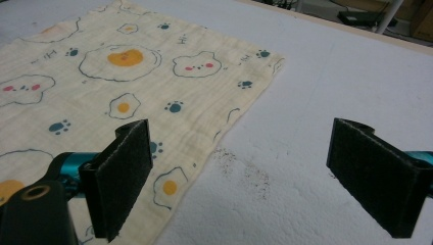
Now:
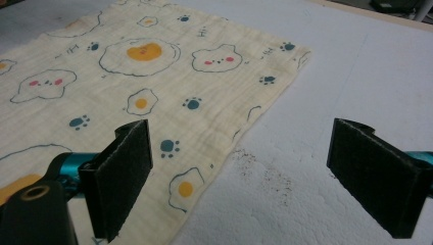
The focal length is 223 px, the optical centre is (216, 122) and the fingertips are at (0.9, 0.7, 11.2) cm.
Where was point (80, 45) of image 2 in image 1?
[58, 50]
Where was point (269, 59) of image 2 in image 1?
[246, 65]
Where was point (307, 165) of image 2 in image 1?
[283, 162]
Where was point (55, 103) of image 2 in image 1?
[33, 108]
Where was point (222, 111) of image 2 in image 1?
[203, 114]
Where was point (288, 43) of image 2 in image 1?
[263, 50]
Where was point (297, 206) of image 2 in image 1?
[275, 199]
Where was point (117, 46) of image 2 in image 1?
[98, 52]
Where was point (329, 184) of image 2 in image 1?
[303, 178]
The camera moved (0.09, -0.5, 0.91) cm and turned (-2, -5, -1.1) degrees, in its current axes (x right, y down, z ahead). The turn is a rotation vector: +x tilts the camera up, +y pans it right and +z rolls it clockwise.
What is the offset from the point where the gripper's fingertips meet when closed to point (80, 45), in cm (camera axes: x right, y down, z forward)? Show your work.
In image 1: (58, 50)
Lens distortion: small
With the camera's turn undone = (58, 50) rotated by (2, 5, 1.1) degrees = (85, 43)
Shift in x = 85 − 80 = 5 px, too small to triangulate
Estimated depth ≈ 26.4 cm
Right of the camera ≈ -16.3 cm
Down from the camera ≈ -9.2 cm
From the fingertips = (right, down, depth) − fingertips = (-16.3, -9.2, 26.4) − (0.9, 0.7, 11.2) = (-17.2, -9.9, 15.2) cm
Would the fingertips close on that exact spot? no
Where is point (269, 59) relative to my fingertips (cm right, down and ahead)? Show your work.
In image 1: (246, 65)
Lens distortion: small
With the camera's turn undone = (246, 65) rotated by (2, 5, 1.1) degrees = (268, 56)
Shift in y = 56 − 59 = -3 px, too small to triangulate
Estimated depth ≈ 24.0 cm
Right of the camera = (x − centre x) × depth ÷ focal length = (269 − 216) × 24.0 ÷ 223 = 5.7 cm
Down from the camera = (y − centre y) × depth ÷ focal length = (59 − 122) × 24.0 ÷ 223 = -6.8 cm
From the fingertips = (right, down, depth) − fingertips = (5.7, -6.8, 24.0) − (0.9, 0.7, 11.2) = (4.8, -7.5, 12.8) cm
Would the fingertips close on that exact spot? no
